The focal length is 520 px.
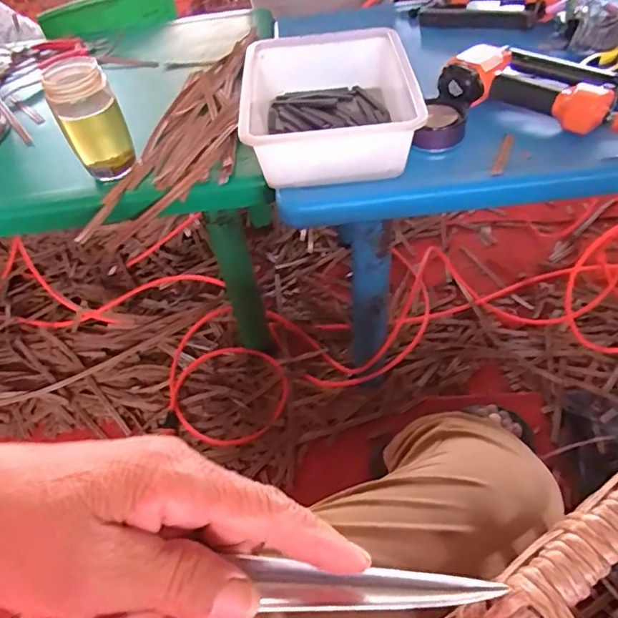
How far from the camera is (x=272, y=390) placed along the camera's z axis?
1.00m

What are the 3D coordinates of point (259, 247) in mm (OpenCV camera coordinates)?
(-126, -154, 1309)

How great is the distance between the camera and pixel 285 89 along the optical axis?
0.78 m

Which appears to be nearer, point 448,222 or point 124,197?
point 124,197

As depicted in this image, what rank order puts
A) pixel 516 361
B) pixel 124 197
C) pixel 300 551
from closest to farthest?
pixel 300 551, pixel 124 197, pixel 516 361

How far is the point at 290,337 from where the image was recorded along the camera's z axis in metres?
1.13

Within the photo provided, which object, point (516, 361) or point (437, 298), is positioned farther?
point (437, 298)

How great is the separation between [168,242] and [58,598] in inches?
46.29

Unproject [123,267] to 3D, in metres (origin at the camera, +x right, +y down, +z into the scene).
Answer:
(-0.456, -0.101, 1.273)

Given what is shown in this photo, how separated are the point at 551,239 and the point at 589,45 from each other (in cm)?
52.2

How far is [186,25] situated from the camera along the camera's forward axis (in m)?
1.02

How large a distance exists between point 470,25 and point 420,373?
623 millimetres

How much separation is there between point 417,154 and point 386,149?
2.65 inches

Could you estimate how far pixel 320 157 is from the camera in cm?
58.9

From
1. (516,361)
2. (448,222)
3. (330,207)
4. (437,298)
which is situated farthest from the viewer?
(448,222)

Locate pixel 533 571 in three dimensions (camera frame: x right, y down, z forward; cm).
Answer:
(8.8, 10.2, 20.2)

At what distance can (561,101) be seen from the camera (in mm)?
630

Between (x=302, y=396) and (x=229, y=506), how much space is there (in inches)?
32.06

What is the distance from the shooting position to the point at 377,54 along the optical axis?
29.61 inches

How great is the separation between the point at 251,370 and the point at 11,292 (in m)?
0.66

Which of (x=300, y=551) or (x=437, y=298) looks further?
(x=437, y=298)

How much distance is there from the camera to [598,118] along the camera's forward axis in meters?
0.61

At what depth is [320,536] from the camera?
0.653 ft
